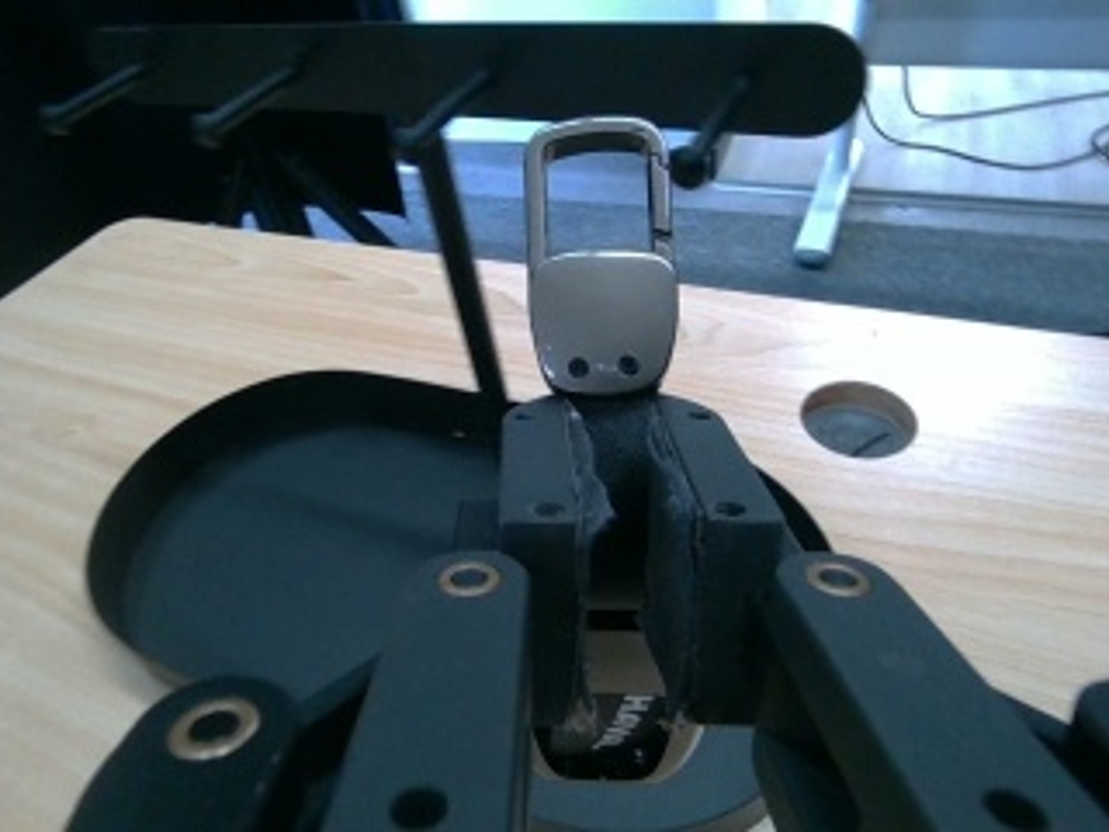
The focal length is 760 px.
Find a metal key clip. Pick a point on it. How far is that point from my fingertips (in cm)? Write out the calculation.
Where the fingertips would meet: at (602, 459), depth ≈ 11.2 cm
Metal key clip: at (601, 292), depth ≈ 11.7 cm
Forward = object depth − fingertip depth = 11.7 − 11.2 = 0.5 cm
Right of the fingertips ≈ 0.0 cm
Down from the fingertips ≈ -2.5 cm
Straight-line distance = √(forward² + right² + down²) = √(0.5² + 0.0² + (-2.5)²) = 2.5 cm
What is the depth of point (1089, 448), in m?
0.314
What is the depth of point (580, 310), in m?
0.117
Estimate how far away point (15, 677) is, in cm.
29.4
